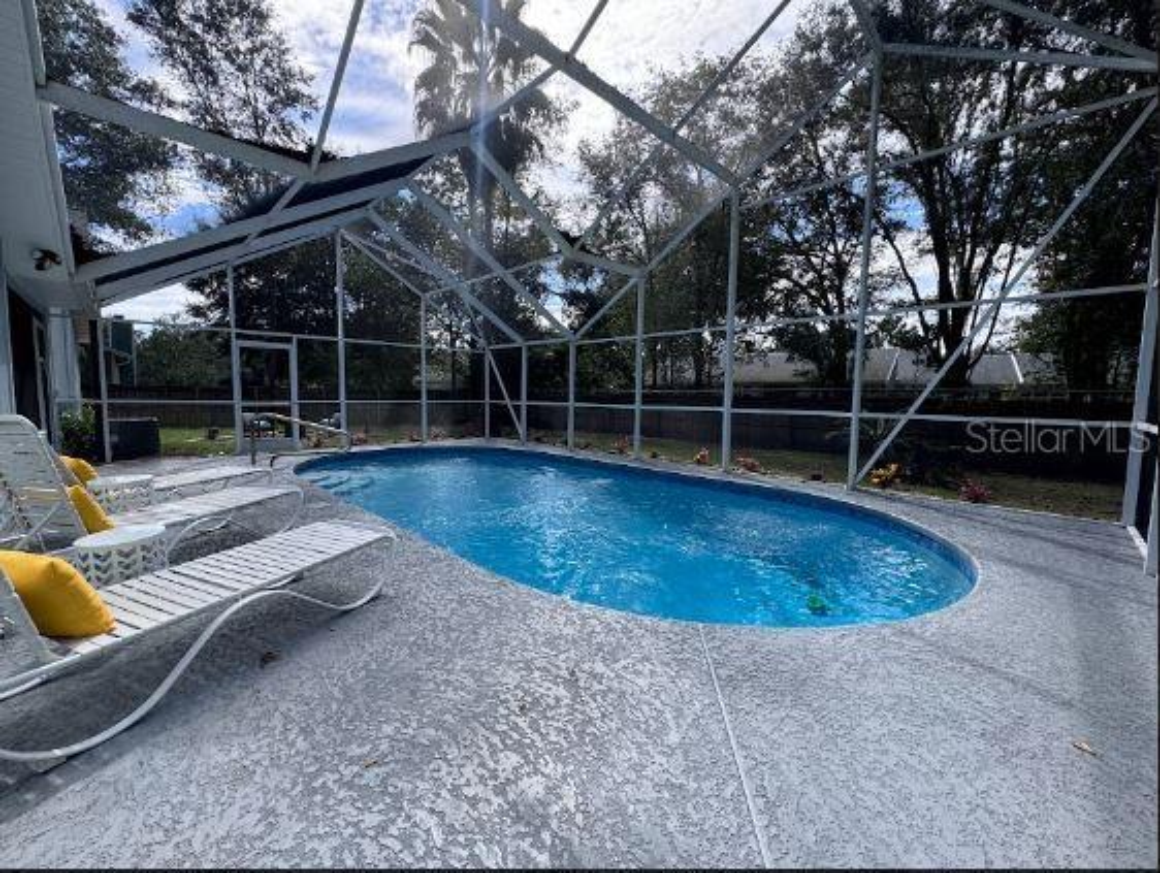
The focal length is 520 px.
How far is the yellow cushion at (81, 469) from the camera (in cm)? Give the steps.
Opposite edges: (61, 455), (89, 483)
True size ≈ 33.0 cm
Size in pixels = √((89 − 61)² + (483 − 455)²) = 40 px
Distance from the camera = focal length × true size ÷ size in pixels = 520 × 33.0 ÷ 40 = 429.0 cm
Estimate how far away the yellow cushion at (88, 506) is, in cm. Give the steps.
Opposite edges: (70, 485), (104, 530)
True size ≈ 35.7 cm
Size in pixels = √((104 − 70)² + (530 − 485)²) = 56 px
Distance from the camera = focal length × true size ÷ size in pixels = 520 × 35.7 ÷ 56 = 331.5 cm
